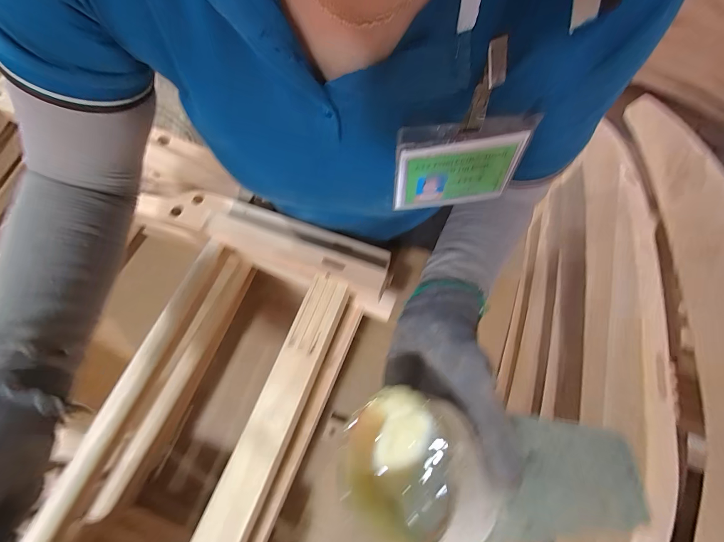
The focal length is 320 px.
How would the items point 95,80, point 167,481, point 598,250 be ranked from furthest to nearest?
1. point 167,481
2. point 598,250
3. point 95,80

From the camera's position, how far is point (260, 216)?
44.7 centimetres

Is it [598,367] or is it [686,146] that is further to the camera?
[686,146]

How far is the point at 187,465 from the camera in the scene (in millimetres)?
497

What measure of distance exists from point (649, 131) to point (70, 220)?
62.1cm

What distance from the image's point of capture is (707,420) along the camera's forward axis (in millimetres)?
215

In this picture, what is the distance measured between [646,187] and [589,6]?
29.2 centimetres

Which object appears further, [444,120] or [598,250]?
[598,250]

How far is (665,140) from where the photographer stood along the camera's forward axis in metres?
0.38

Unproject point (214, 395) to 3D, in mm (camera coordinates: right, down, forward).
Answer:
(-248, 209, 535)

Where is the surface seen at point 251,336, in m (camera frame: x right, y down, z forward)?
(-0.195, 0.115, 0.561)

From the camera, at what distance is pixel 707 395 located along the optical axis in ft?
0.72

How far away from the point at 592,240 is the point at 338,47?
0.32 metres

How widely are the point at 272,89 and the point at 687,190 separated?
40.6cm

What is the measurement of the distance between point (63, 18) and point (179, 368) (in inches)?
14.24

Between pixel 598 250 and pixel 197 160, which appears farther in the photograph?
pixel 197 160

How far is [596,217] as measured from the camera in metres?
0.35

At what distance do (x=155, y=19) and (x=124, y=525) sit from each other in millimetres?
522

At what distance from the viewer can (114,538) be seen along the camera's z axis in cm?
36.8

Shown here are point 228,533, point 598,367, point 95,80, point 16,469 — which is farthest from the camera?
point 228,533

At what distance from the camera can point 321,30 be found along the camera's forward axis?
0.661 feet

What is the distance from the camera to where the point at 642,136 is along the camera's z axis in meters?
0.40

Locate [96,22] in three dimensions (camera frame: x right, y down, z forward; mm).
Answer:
(-154, -144, 185)
